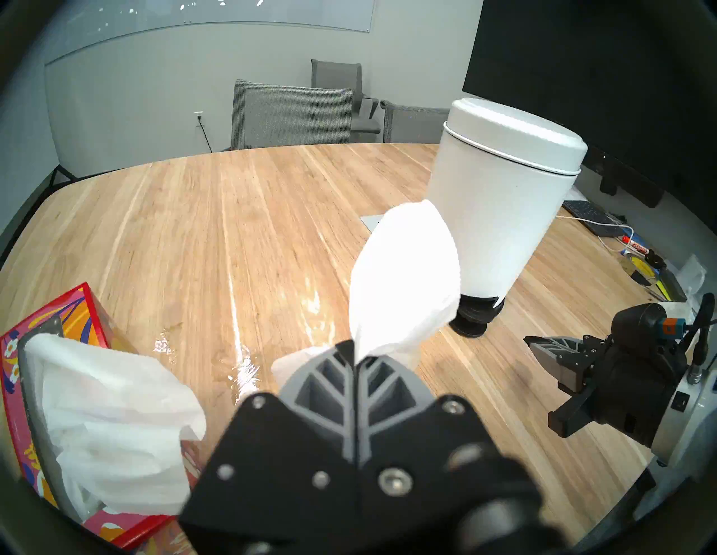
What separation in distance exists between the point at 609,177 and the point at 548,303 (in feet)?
2.231

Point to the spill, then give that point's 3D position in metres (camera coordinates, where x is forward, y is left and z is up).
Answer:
[248, 364], at (0.308, 0.126, -0.103)

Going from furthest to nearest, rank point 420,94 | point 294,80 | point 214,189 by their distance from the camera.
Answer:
point 420,94
point 294,80
point 214,189

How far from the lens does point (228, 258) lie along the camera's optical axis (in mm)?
437

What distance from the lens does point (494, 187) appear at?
10.76 inches

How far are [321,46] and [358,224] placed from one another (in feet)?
7.837

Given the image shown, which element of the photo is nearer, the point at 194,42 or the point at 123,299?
the point at 123,299

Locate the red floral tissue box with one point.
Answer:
(77, 310)

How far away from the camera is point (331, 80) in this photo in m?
2.154

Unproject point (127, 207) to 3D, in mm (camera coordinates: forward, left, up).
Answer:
(518, 496, 149)

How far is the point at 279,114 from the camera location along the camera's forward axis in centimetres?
97.0

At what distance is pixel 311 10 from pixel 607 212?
2.497 meters

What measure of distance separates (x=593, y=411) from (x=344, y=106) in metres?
1.090

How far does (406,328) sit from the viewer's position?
11.9 centimetres

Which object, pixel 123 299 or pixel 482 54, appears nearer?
pixel 123 299

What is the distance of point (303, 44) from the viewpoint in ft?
6.544

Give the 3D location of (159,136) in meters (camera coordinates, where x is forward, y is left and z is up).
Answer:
(2.023, 1.663, 1.185)

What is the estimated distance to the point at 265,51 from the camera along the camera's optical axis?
1.928 metres

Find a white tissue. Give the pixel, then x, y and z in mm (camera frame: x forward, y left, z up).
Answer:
(403, 279), at (127, -22, -2)

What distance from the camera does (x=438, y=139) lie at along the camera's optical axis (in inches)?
48.13
